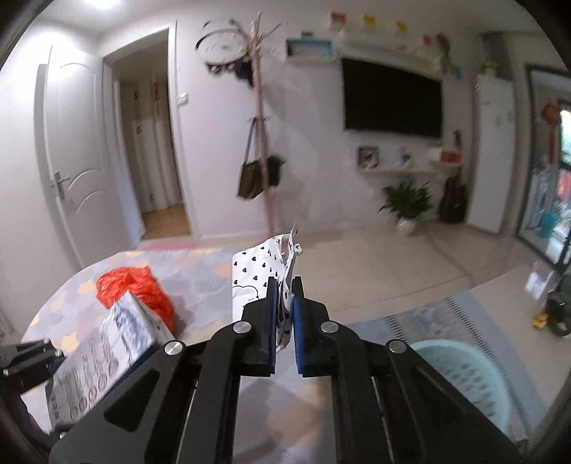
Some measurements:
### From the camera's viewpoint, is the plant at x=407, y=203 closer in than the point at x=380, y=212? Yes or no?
yes

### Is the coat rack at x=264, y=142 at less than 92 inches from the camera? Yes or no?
yes

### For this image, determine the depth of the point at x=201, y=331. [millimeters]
233 millimeters

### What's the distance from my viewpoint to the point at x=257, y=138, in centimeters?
133.7 centimeters

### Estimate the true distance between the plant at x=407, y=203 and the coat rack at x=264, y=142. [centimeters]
122.5 centimeters

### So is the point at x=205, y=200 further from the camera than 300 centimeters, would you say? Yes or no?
no

